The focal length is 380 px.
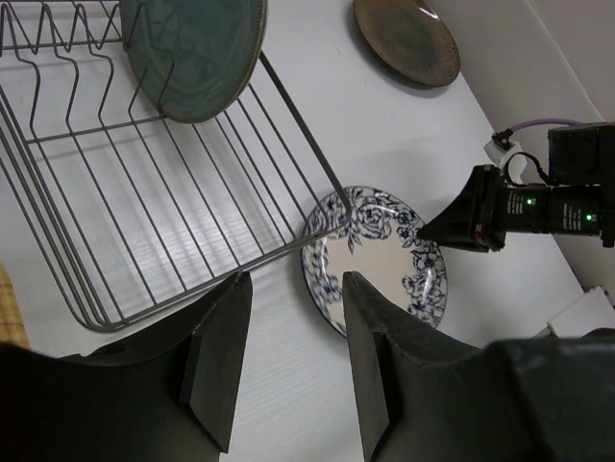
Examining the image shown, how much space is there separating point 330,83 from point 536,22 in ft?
1.376

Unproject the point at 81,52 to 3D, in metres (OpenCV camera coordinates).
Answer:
(-0.261, -0.209, 0.423)

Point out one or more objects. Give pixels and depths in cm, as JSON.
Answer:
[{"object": "brown plate", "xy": [405, 39], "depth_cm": 70.5}, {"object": "rack", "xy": [145, 192], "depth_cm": 39.7}, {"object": "patterned plate", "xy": [380, 254], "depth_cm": 49.4}, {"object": "grey-blue plate", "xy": [193, 53], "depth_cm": 36.5}]

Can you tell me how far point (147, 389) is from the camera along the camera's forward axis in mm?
57

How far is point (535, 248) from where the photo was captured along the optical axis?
65.8 cm

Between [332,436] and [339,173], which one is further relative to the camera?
[339,173]

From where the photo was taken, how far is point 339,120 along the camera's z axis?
1.845 feet

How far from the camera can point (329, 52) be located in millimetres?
610

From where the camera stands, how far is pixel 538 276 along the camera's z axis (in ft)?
2.074

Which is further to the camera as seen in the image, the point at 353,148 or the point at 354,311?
the point at 353,148

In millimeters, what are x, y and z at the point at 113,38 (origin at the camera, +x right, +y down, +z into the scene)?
(-236, -238, 447)

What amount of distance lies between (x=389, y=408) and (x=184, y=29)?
402mm

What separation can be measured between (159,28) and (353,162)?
29.1 centimetres

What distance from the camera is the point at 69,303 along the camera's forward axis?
1.083ft

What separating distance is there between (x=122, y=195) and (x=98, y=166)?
0.040m

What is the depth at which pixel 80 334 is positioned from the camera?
0.328m

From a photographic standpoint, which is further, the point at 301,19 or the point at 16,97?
the point at 301,19

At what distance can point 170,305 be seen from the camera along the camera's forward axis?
1.121ft
